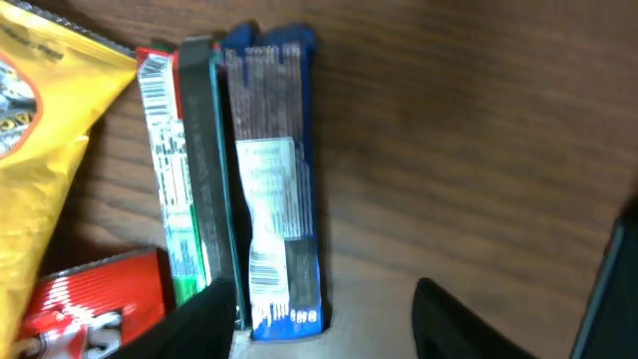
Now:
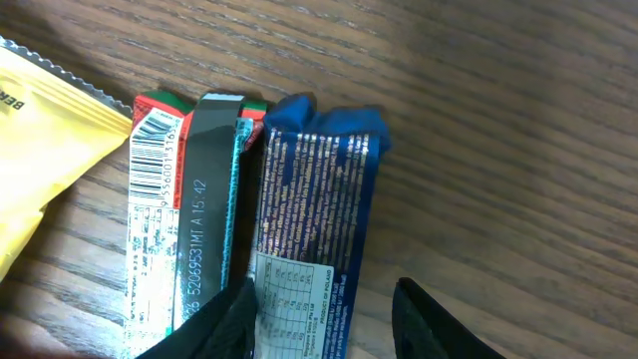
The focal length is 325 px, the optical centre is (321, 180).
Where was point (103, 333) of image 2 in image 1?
[145, 227]
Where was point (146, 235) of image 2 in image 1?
[163, 142]
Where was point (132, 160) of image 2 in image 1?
[143, 90]
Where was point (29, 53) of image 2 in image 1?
[58, 20]
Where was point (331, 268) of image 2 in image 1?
[291, 138]
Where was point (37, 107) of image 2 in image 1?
[72, 57]
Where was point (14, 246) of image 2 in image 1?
[74, 161]
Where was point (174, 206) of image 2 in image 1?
[179, 118]
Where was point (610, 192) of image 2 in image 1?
[510, 71]
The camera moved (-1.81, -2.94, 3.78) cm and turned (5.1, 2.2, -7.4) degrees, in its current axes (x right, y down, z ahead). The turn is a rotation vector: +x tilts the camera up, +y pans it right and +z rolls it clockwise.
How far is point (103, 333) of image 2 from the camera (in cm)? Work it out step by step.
Match in image 1: (145, 227)
Lens distortion: small
With the camera's turn undone = (145, 227) rotated by (-5.1, -2.2, 7.4) degrees = (119, 233)
Shift in y = 233 − 333 = -100 px
Pixels from centre = 233 − 180 = 53 px
Depth = (focal length × move down − pixels from centre × move ahead) / shift = (325 × (-2.94) − 53 × 3.78) / (-100) = (-955.5 − 200.34) / (-100) = -1155.84 / (-100) = 11.6 cm
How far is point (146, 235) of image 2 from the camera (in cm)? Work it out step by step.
Match in image 1: (163, 142)
Lens distortion: small
With the camera's turn undone = (163, 142) rotated by (-5.1, -2.2, 7.4) degrees = (153, 150)
Shift in y = 150 − 235 = -85 px
Pixels from centre = 150 − 180 = -30 px
Depth = (focal length × move down − pixels from centre × move ahead) / shift = (325 × (-2.94) − (-30) × 3.78) / (-85) = (-955.5 − (-113.4)) / (-85) = -842.1 / (-85) = 9.9 cm
